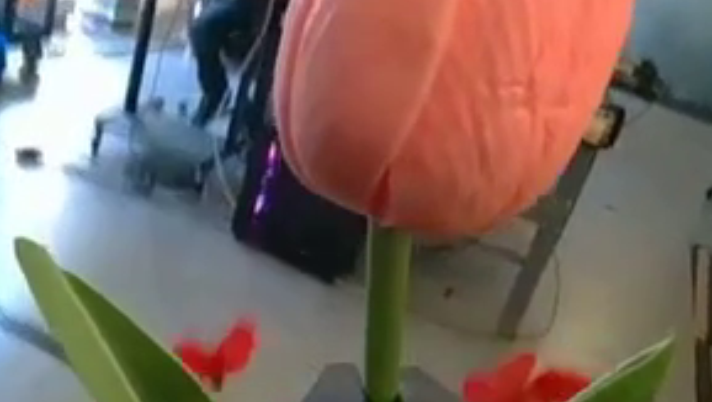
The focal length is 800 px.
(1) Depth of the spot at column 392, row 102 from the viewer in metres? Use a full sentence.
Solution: The depth of the spot at column 392, row 102 is 0.08 meters.
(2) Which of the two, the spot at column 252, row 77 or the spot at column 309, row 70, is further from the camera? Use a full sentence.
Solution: Checking the spot at column 252, row 77 against the spot at column 309, row 70, the farther from the camera turns out to be the spot at column 252, row 77.
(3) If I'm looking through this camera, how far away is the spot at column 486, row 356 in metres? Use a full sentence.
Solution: The depth of the spot at column 486, row 356 is 2.92 meters.
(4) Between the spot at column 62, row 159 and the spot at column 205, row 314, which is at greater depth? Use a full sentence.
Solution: Ranking the spot at column 62, row 159 and the spot at column 205, row 314 by depth, the farther comes out as the spot at column 62, row 159.
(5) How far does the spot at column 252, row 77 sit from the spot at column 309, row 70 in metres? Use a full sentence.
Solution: distance from the spot at column 309, row 70 to the spot at column 252, row 77 is roughly 3.57 meters
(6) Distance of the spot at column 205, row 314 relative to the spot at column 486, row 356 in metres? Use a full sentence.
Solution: The segment joining the spot at column 486, row 356 and the spot at column 205, row 314 has a length of 1.04 meters.
